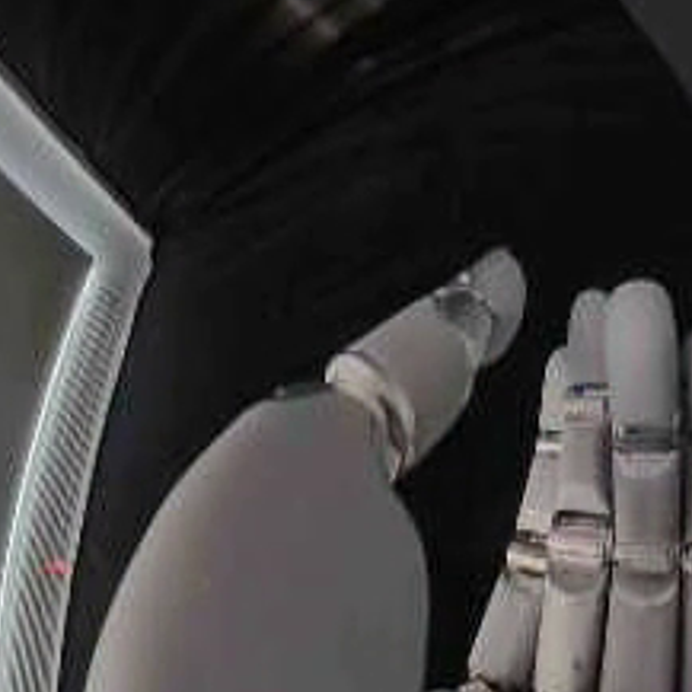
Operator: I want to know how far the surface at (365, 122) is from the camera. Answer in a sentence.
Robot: I'd say 1202 mm.
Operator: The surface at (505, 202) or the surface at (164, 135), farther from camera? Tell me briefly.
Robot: The surface at (164, 135).
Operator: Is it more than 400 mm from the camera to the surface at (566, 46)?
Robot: Yes.
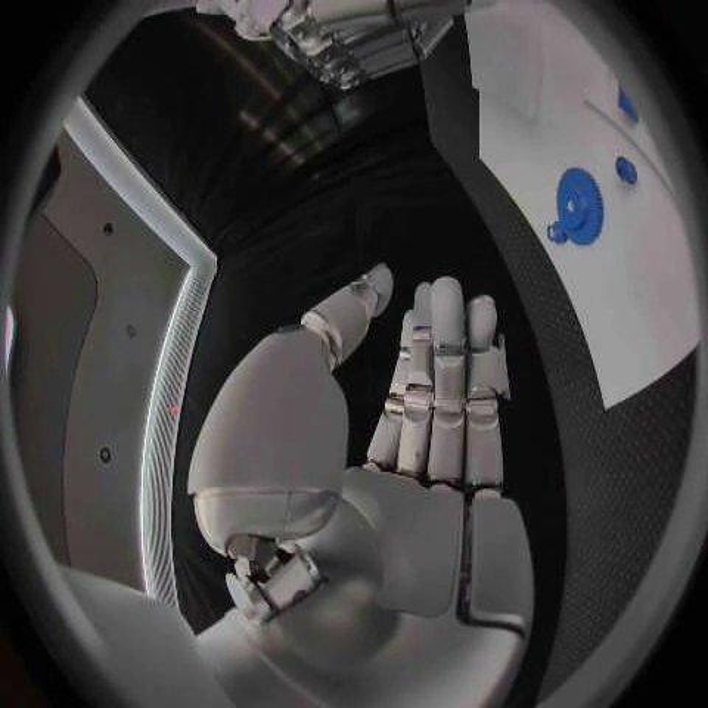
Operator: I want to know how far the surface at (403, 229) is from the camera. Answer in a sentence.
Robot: I'd say 786 mm.
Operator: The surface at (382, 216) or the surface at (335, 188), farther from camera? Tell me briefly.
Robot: The surface at (335, 188).
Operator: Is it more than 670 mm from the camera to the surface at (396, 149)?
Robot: Yes.
